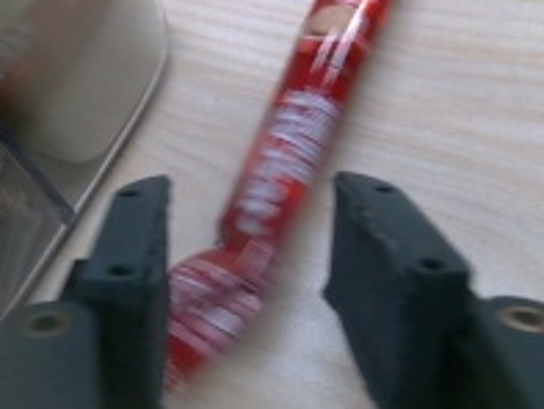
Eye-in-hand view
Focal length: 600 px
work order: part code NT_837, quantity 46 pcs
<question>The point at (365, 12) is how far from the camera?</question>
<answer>approx. 0.166 metres</answer>
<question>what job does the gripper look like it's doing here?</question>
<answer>it looks like it's about to pick up the slim packet between its fingers.</answer>
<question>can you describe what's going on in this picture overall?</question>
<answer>a shiny red packet with pale lettering lies on a light wood-grain surface, with its end crumpled or twisted. two dark gripper fingers come in from the bottom on either side, and there's part of a clear, see-through item on the left. the shot is a bit blurry.</answer>
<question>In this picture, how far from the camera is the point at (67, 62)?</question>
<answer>approx. 0.131 metres</answer>
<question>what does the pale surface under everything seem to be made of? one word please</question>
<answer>wood</answer>
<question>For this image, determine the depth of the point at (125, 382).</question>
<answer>approx. 0.078 metres</answer>
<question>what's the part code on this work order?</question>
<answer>it's NT_837</answer>
